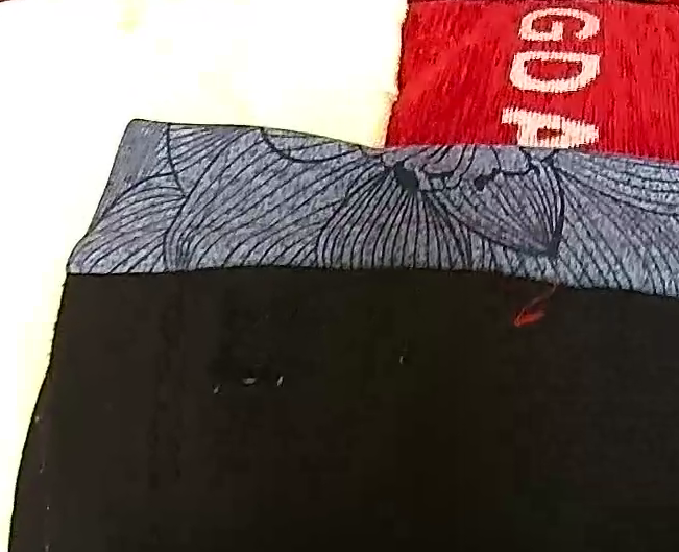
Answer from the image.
farther from camera: the spot at column 204, row 0 than the spot at column 341, row 232? Answer yes or no. yes
Of the spot at column 213, row 26 and the spot at column 588, row 199, which lies nearer to the camera? the spot at column 588, row 199
The spot at column 131, row 180 and the spot at column 286, row 404: which one is nearer to the camera? the spot at column 286, row 404
Depth reading at the spot at column 438, row 84? 9.9 inches
